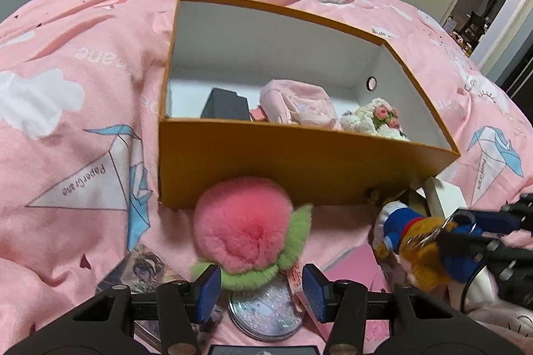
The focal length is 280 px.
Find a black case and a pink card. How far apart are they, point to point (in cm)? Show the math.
Black case: at (224, 105), depth ≈ 22.0 cm
Pink card: at (353, 268), depth ≈ 21.6 cm
Difference across the image ≈ 17.4 cm
Depth difference = 22.0 − 21.6 = 0.4 cm
Straight-line distance = √(difference across the image² + depth difference²) = √(17.4² + 0.4²) = 17.4 cm
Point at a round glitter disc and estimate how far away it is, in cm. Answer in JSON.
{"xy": [265, 312], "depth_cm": 21.4}
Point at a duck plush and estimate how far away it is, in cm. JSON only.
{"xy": [420, 250], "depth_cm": 18.8}
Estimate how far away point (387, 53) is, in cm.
32.8
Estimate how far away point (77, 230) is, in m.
0.176
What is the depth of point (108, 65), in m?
0.223
